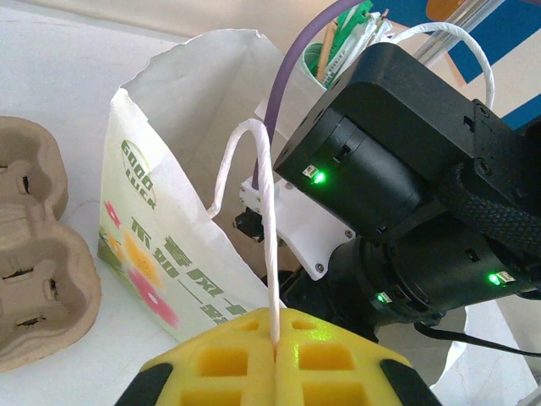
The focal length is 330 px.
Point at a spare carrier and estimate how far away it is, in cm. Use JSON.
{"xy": [34, 254], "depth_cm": 28.4}
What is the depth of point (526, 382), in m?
0.59
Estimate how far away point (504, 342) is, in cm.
60.9
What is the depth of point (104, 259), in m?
0.35
